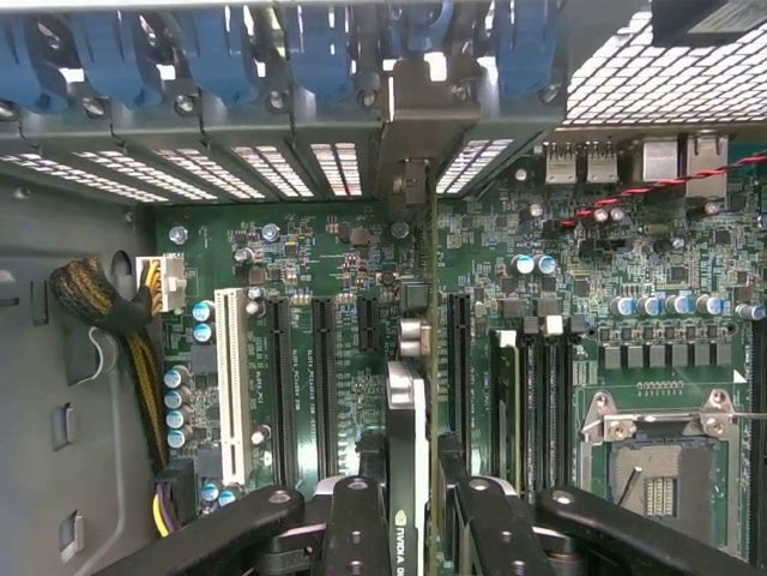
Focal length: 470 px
how long the white connector at pixel (230, 300) is?
About 8.5 cm.
Would you mind estimating how wide the white connector at pixel (230, 300) is?
About 1.3 cm.
